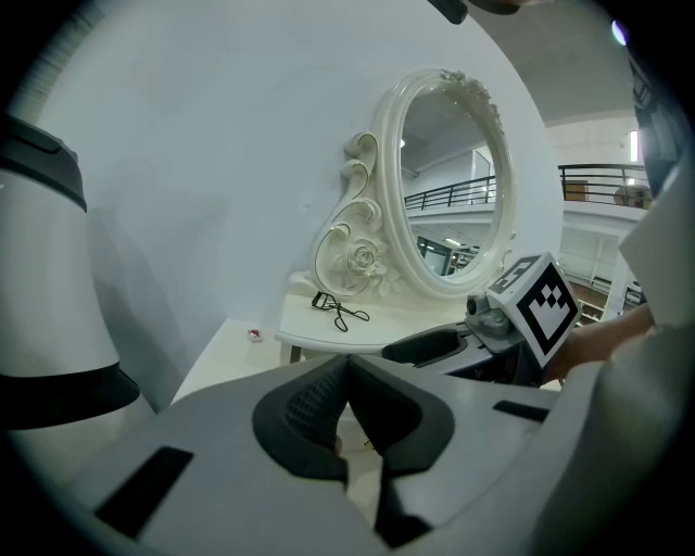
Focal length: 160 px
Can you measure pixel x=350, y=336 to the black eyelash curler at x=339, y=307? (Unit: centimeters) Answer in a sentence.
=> The direct distance between pixel x=350, y=336 and the black eyelash curler at x=339, y=307 works out to 6.2 cm.
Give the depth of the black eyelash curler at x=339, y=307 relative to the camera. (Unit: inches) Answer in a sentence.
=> The distance between the lens and the black eyelash curler at x=339, y=307 is 10.5 in.
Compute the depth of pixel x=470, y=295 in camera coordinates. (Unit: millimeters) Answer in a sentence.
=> Looking through the camera, pixel x=470, y=295 is about 160 mm away.
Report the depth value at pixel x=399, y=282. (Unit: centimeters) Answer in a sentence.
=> Pixel x=399, y=282 sits 35.6 cm from the camera.
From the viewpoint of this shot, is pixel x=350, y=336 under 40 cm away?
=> yes
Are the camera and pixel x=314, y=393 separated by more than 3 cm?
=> yes
